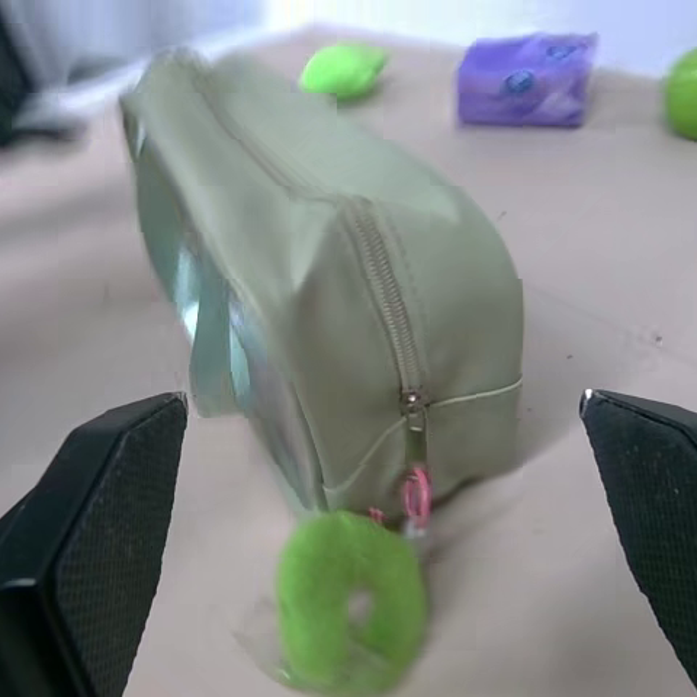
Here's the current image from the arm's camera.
The green plush keychain seen at column 344, row 71 measures 8.2 centimetres across.
From the image, the width of the purple packet is estimated at 7.3 centimetres.
Tip to tip, the purple packet measures about 11.4 centimetres.
